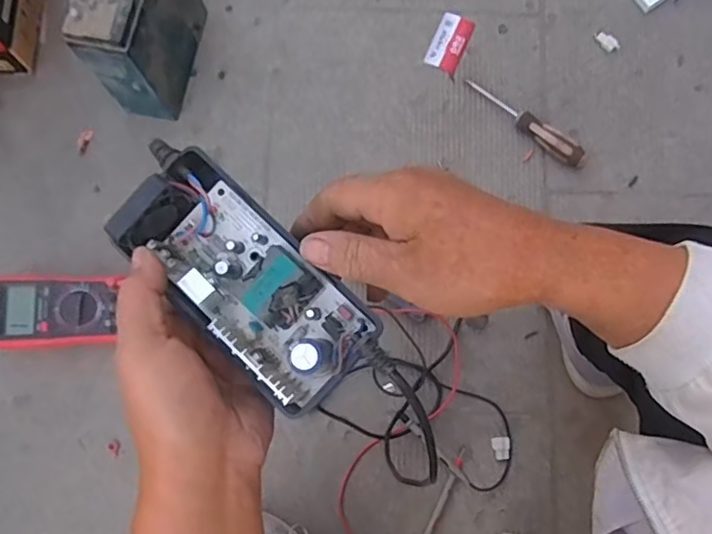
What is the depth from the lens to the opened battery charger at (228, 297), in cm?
31.0
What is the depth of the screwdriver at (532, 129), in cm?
84.0
